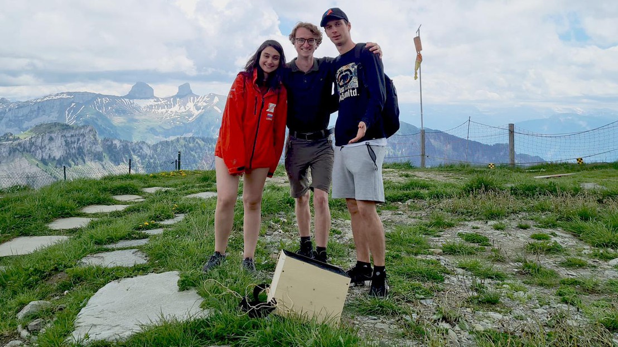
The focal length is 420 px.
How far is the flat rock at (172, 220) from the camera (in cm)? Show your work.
Endpoints: (161, 224), (185, 214)
Physical size ~ 35.1 cm
Size in pixels = sqrt((185 - 161)**2 + (224 - 214)**2) = 26 px
Distance from the camera = focal length * physical size / size in pixels = 420 * 35.1 / 26 = 567.0 cm
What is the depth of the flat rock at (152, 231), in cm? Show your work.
Endpoints: (142, 232), (163, 229)
Physical size ~ 26.1 cm
Size in pixels = sqrt((163 - 142)**2 + (232 - 229)**2) = 21 px
Distance from the camera = focal length * physical size / size in pixels = 420 * 26.1 / 21 = 522.0 cm
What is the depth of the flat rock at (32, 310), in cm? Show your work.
Endpoints: (16, 316), (50, 302)
Physical size ~ 27.7 cm
Size in pixels = sqrt((50 - 16)**2 + (316 - 302)**2) = 37 px
Distance from the camera = focal length * physical size / size in pixels = 420 * 27.7 / 37 = 314.4 cm
